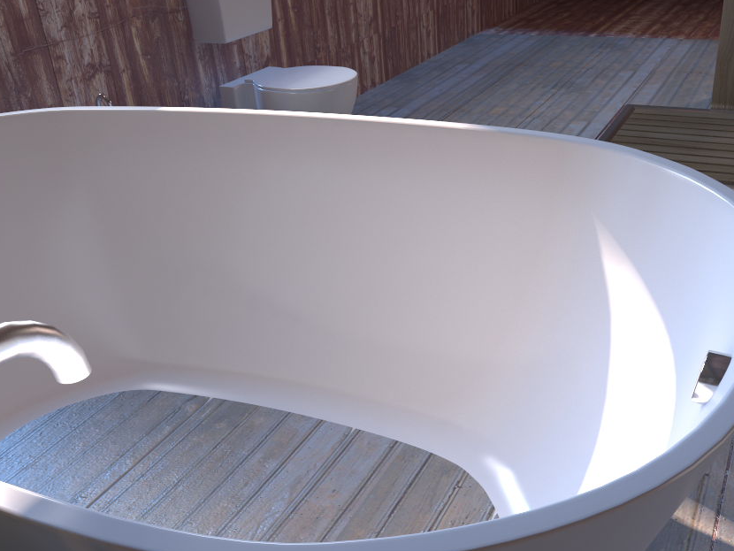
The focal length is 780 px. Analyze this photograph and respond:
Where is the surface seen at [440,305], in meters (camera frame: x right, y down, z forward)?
(0.16, 0.07, 1.71)

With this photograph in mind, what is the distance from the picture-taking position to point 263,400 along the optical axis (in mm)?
1919

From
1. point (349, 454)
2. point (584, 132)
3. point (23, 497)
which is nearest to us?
point (23, 497)

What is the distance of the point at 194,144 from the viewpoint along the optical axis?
74.6 inches

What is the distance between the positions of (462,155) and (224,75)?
2.08 m

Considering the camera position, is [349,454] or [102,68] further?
[102,68]

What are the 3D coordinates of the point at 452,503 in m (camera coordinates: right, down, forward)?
(0.17, 0.46, 1.56)

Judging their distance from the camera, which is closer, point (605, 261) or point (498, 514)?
point (605, 261)

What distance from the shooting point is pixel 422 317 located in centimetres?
174

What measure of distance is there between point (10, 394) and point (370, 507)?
986 millimetres

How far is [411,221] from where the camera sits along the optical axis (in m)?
1.70

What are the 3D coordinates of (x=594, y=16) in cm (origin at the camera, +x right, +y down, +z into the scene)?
(174, -198, 597)

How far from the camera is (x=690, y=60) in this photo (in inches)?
179

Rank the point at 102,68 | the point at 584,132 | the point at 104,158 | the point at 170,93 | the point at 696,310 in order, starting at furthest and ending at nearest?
the point at 584,132
the point at 170,93
the point at 102,68
the point at 104,158
the point at 696,310

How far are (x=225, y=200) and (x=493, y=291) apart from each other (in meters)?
0.69

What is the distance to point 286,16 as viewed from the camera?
3735 mm

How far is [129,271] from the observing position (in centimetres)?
204

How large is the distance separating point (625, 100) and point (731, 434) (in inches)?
139

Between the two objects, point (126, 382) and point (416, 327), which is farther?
point (126, 382)

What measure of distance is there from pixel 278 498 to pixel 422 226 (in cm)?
65

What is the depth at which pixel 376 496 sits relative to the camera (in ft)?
5.25

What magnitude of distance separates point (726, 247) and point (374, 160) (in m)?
0.79

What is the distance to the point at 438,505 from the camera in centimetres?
156
